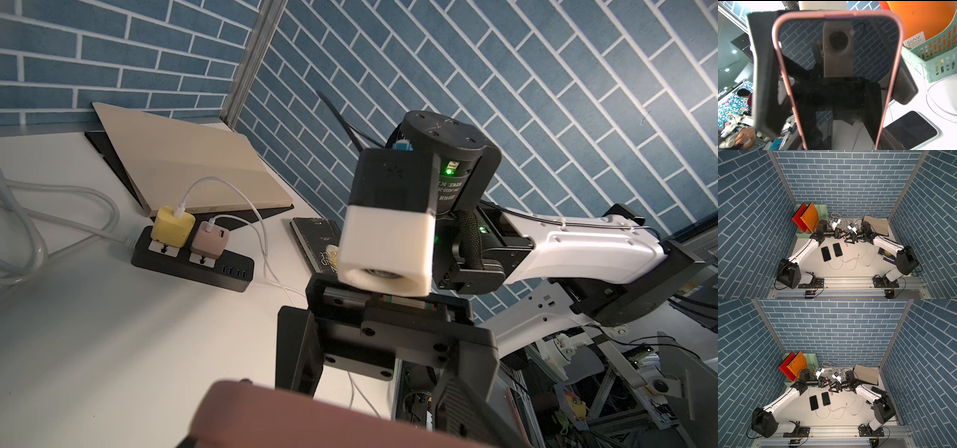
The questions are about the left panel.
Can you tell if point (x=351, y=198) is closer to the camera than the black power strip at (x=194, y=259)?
yes
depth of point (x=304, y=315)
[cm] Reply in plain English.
The depth is 12.5 cm.
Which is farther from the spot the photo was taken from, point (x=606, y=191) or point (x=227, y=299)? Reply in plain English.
Point (x=606, y=191) lies farther out.
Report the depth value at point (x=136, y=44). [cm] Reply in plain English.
About 43.0 cm.
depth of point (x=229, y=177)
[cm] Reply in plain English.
Depth: 53.3 cm.
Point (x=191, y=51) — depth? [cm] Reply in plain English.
About 52.0 cm from the camera.
